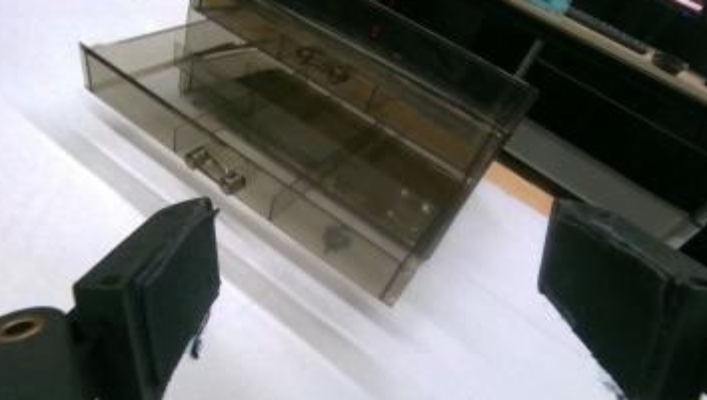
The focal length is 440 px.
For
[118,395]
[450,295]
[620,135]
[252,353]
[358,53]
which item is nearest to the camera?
[118,395]

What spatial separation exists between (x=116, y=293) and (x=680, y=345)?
86 millimetres

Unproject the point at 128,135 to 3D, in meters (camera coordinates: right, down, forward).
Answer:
(-0.153, -0.044, 0.293)

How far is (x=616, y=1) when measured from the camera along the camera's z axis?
4.752ft

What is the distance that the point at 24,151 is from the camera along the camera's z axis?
247 millimetres

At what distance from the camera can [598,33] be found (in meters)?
1.236

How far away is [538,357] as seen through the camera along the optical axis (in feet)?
0.880

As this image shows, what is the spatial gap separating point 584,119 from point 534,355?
153.8cm

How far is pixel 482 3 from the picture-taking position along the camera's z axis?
43.98 inches

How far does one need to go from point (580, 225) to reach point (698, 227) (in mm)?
1790

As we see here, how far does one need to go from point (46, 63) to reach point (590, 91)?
1619 mm

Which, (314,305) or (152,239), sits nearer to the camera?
(152,239)

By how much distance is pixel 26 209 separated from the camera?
219 mm

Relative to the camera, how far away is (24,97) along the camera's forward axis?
282 mm

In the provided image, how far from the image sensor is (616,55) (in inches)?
40.71

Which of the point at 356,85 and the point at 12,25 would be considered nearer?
the point at 356,85

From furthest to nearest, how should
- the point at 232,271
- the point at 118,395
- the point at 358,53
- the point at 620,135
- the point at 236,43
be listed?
1. the point at 620,135
2. the point at 236,43
3. the point at 358,53
4. the point at 232,271
5. the point at 118,395

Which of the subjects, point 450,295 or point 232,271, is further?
point 450,295

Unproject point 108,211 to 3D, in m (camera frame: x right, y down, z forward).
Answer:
(-0.136, 0.006, 0.237)

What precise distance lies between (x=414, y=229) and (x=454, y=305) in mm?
58

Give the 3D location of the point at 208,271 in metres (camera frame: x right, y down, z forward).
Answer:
(-0.031, 0.015, 0.091)

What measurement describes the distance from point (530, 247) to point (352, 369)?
8.37 inches

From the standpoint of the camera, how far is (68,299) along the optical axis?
19.1cm
